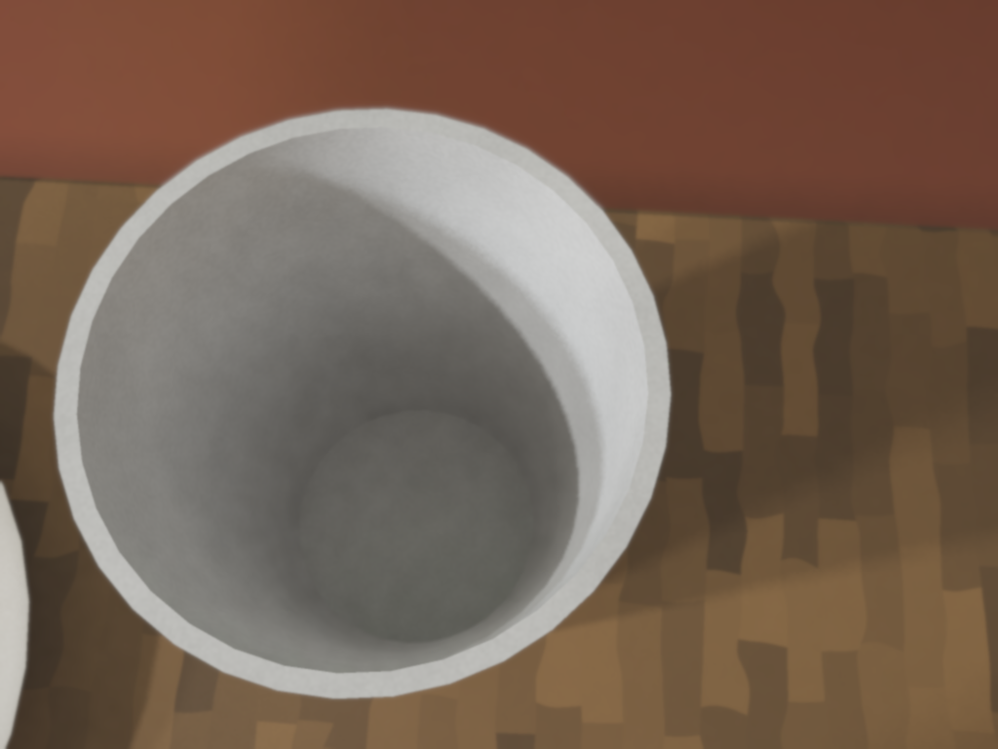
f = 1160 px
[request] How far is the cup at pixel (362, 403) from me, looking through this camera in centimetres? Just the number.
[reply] 25.3
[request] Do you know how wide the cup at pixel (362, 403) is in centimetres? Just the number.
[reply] 8.2
